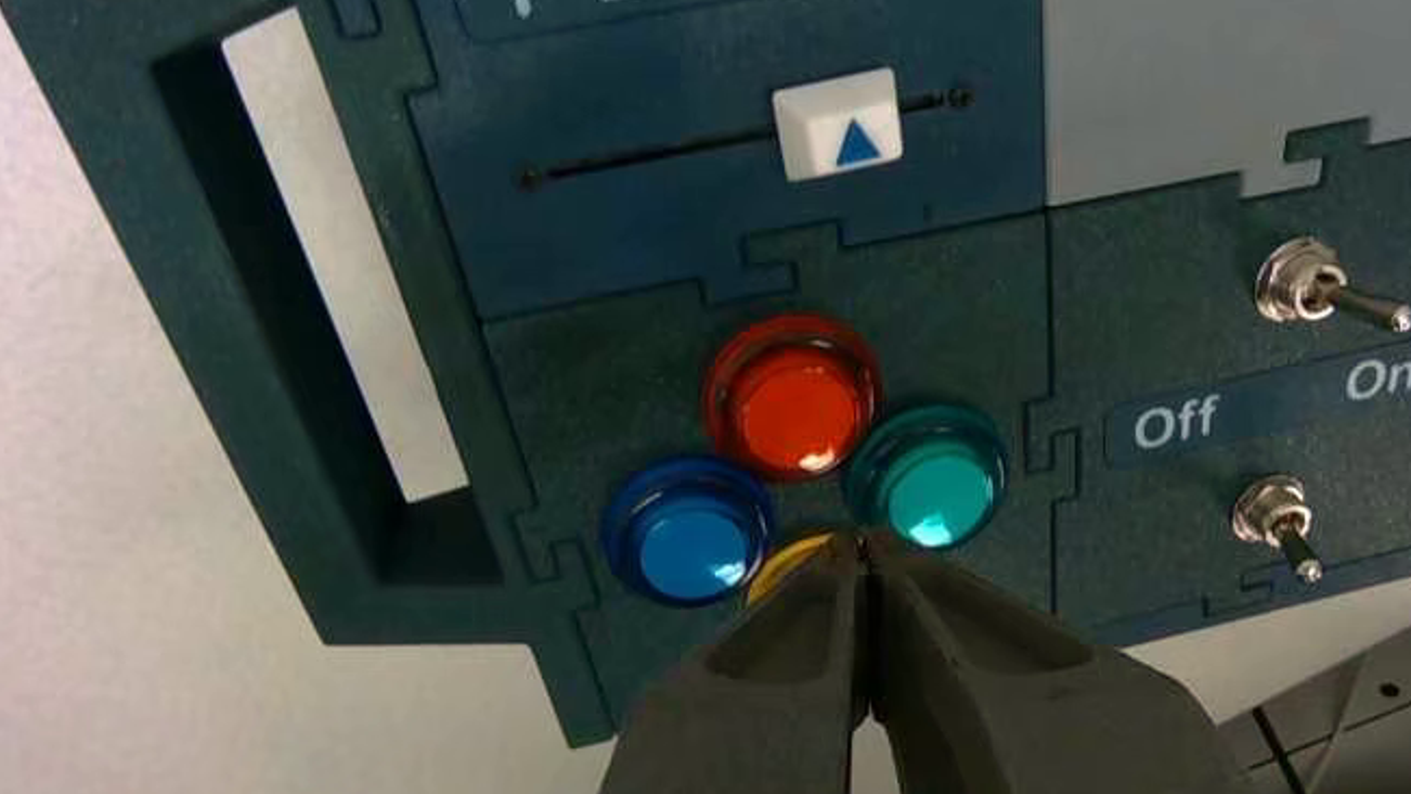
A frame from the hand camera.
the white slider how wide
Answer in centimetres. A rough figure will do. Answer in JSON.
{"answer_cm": 2}

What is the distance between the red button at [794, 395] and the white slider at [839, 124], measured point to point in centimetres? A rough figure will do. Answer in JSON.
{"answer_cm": 5}

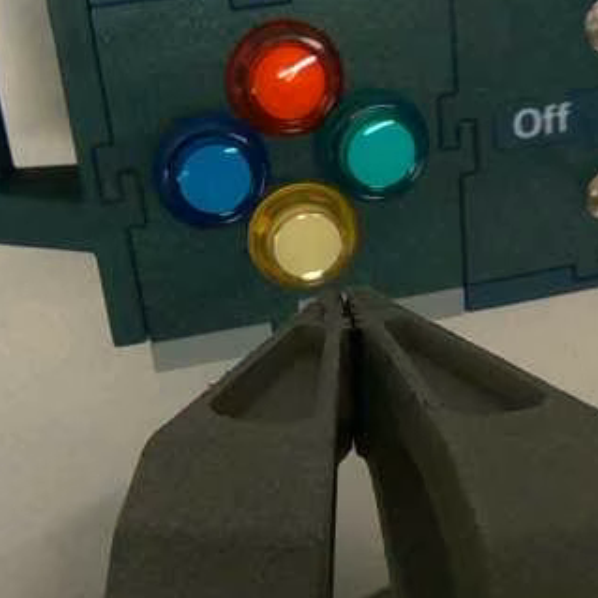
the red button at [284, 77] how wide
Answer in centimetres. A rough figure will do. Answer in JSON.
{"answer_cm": 3}

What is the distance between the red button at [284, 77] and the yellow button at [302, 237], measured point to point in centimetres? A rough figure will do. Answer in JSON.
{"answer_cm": 5}

